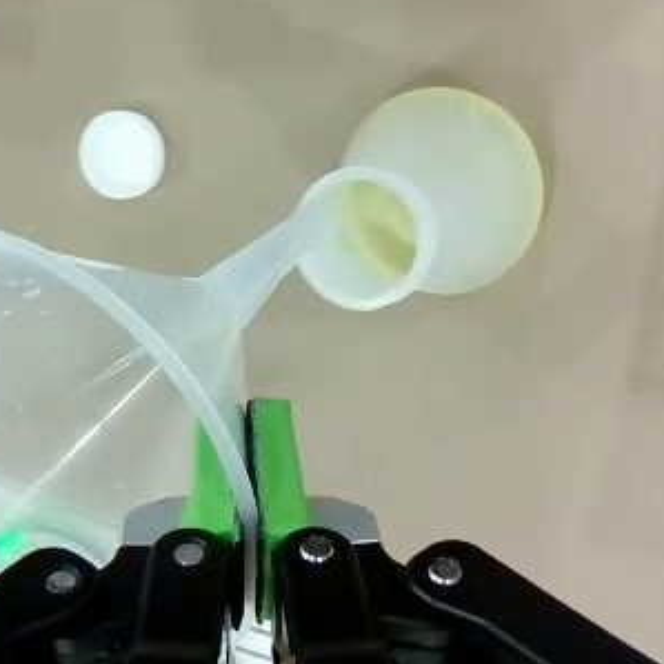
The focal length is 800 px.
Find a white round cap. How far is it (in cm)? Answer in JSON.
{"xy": [121, 143], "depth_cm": 47.6}
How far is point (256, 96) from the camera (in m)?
0.44
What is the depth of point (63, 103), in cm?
50.0
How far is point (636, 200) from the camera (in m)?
0.37
